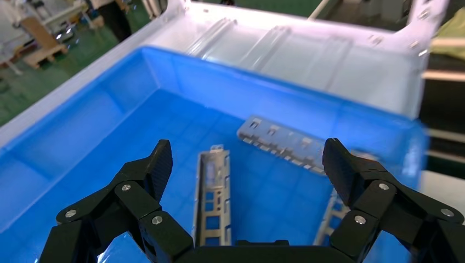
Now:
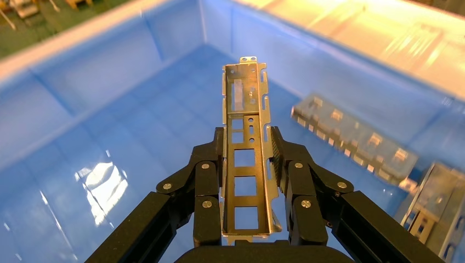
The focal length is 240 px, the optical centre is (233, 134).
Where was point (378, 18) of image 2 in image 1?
[301, 37]
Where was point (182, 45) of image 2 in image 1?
[139, 95]
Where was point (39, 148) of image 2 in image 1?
[23, 214]
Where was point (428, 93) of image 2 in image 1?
[327, 100]
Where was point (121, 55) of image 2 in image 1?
[85, 117]
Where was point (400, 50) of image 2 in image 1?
[320, 60]
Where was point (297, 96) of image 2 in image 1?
[240, 118]
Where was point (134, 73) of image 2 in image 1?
[100, 129]
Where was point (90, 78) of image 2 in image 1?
[60, 142]
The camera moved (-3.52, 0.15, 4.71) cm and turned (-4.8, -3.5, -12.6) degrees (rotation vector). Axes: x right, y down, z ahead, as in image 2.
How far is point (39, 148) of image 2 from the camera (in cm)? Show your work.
In image 1: (23, 214)
Lens distortion: small
Corrected for the turn = (23, 214) rotated by (4.8, 3.5, 12.6) degrees = (41, 146)
Parallax in x = 41 - 39 = 2 px, too small to triangulate
Depth ≈ 24.7 cm
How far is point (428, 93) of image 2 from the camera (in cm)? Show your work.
In image 1: (327, 100)
Lens distortion: small
Corrected for the turn = (327, 100) rotated by (4.8, 3.5, 12.6) degrees = (353, 102)
Parallax in x = 353 - 428 = -75 px
Pixels from centre = 353 - 233 = 120 px
Depth = (focal length * move right - pixels from centre * move ahead) / parallax = (240 * (-3.52) - 120 * 4.71) / (-75) = (-844.8 - 565.2) / (-75) = -1410 / (-75) = 18.8 cm
